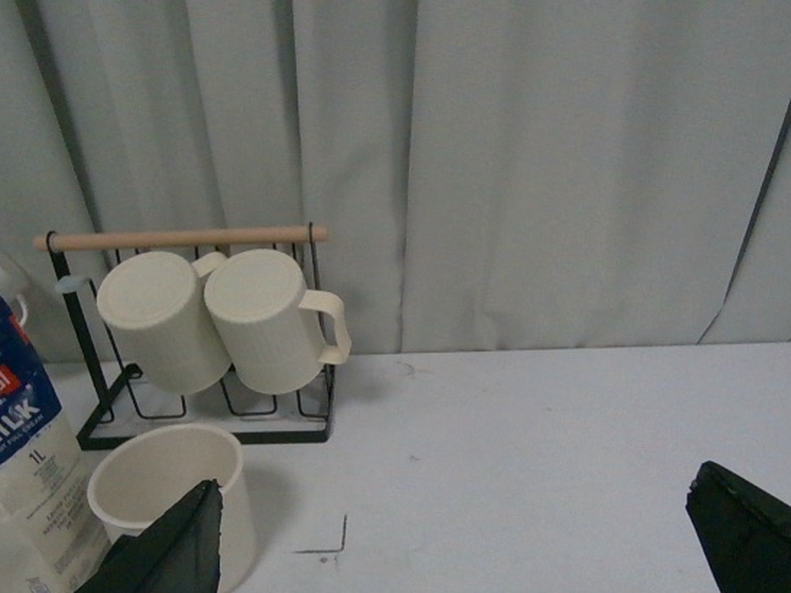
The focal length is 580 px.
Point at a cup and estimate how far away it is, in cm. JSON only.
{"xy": [261, 303], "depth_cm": 42.1}
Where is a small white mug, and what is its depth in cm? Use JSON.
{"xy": [151, 307], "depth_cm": 42.1}
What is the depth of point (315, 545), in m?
0.416
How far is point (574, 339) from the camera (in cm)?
64.9
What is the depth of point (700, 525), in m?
0.096
